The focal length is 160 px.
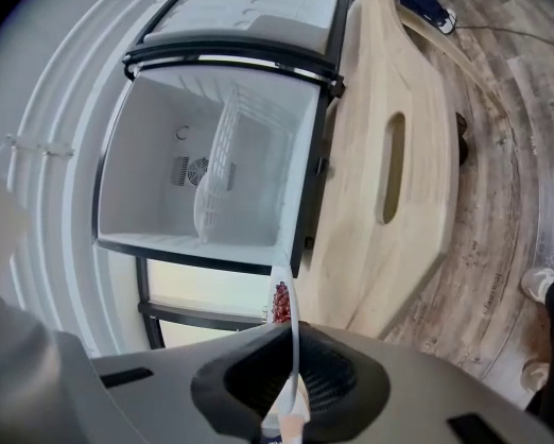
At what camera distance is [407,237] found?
10.1 cm

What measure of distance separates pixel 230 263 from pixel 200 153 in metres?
0.373

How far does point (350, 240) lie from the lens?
0.185m

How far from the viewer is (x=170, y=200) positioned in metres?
0.464

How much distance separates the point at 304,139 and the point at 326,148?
0.048 m

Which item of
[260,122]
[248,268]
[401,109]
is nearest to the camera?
[401,109]

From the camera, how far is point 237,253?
300mm

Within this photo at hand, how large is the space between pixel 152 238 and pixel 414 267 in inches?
16.87

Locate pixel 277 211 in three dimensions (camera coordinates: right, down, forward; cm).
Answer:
(0.1, -3.1, 48.4)

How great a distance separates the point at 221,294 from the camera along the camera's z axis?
1.147 m

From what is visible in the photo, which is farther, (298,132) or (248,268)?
(298,132)

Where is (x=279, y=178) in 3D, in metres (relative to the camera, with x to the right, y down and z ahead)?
(0.007, -0.132, 0.492)

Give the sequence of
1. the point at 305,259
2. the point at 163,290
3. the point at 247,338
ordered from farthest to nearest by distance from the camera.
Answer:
the point at 163,290, the point at 305,259, the point at 247,338

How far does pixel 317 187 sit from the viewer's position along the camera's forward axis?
299mm

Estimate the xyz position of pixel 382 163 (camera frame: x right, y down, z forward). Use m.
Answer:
(0.111, -0.067, 0.148)

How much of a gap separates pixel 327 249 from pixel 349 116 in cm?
23.4

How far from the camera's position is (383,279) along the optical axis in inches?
4.57

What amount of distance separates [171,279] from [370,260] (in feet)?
4.561

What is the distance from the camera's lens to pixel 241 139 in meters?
0.472

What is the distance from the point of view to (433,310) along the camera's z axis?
0.465 m

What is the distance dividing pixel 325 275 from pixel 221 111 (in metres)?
0.497

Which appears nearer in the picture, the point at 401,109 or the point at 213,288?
the point at 401,109

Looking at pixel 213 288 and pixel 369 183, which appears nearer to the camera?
pixel 369 183
